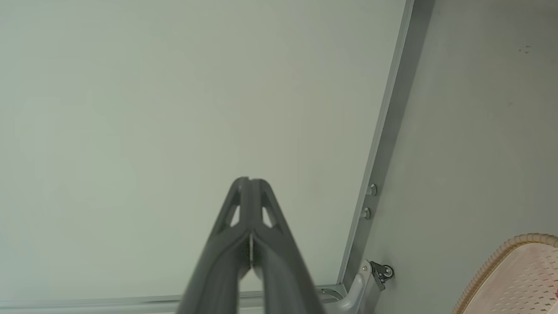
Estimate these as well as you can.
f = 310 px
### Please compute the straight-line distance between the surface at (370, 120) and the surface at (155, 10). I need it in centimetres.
roughly 53.5 cm

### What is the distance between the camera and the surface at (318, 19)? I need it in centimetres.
Close to 64.1 cm.

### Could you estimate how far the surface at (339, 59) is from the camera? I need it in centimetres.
The depth is 68.8 cm.

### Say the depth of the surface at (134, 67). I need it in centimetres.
61.7 cm or so.

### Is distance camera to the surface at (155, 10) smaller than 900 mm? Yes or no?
yes

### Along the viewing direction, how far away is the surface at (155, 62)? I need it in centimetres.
Estimated at 62.0 cm.

